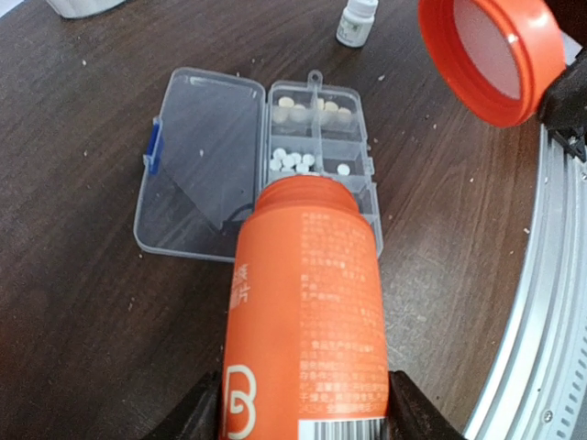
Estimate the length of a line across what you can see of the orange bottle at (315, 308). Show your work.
True size ≈ 4.7 cm
Edge pixels: (230, 308), (382, 308)
Apparent size = 382 - 230 = 152 px
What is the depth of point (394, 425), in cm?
7.4
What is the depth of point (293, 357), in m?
0.072
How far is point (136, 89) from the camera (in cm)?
20.1
